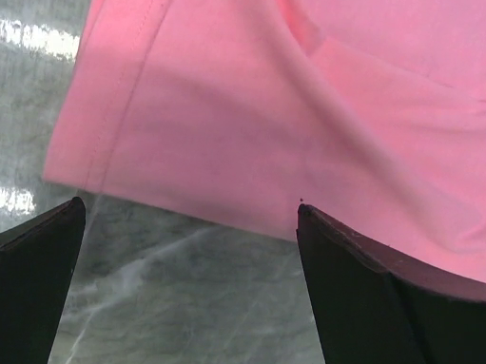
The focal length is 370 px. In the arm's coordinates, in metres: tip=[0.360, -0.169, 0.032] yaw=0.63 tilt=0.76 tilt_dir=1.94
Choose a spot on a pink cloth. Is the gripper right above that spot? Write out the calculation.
Pink cloth: pixel (259, 73)
Going straight down, the gripper lands at: (180, 199)
Gap right in the picture ≈ 0.034 m
Gap up in the picture ≈ 0.057 m
Picture right, in the arm's axes = (cos(yaw), sin(yaw)) = (cos(0.63), sin(0.63)) = (0.808, 0.589)
Picture up, in the arm's axes = (-sin(yaw), cos(yaw)) = (-0.589, 0.808)
Move = gap right × picture right + gap up × picture up = 0.034 × (0.808, 0.589) + 0.057 × (-0.589, 0.808) = (-0.006, 0.066) m
Target = tip + move = (0.360, -0.169) + (-0.006, 0.066) = (0.354, -0.103) m
Length of the move = √((-0.006)² + 0.066²) = 0.066 m
Lined up (within 0.02 m)? 0.066 ≥ 0.02, so no
